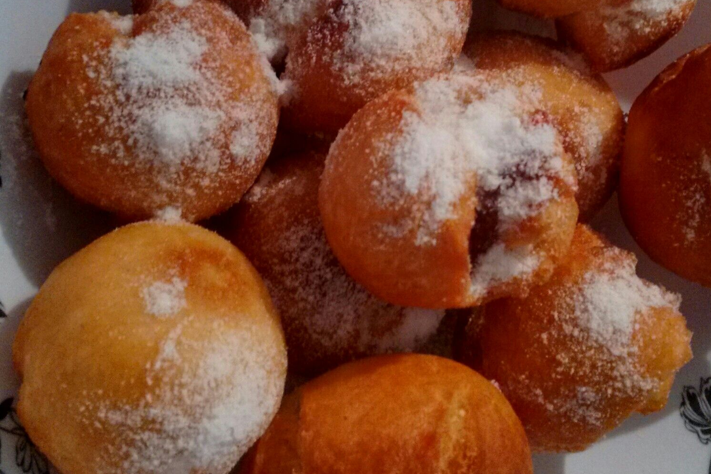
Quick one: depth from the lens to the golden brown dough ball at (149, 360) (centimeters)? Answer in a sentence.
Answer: In this image, the depth of the golden brown dough ball at (149, 360) is roughly 24.8 cm.
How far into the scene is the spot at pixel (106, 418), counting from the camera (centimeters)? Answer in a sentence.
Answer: From where the picture was taken, the spot at pixel (106, 418) is about 24.7 cm away.
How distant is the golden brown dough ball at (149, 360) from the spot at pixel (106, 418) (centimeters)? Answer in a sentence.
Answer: The actual distance between the spot at pixel (106, 418) and the golden brown dough ball at (149, 360) is close to 1.2 cm.
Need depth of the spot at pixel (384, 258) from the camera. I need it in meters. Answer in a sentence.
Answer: The distance between the lens and the spot at pixel (384, 258) is 0.262 m.
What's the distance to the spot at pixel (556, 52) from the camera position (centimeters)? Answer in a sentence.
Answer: The z-distance from the camera to the spot at pixel (556, 52) is 30.9 cm.
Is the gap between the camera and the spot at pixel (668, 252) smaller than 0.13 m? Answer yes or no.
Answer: No.
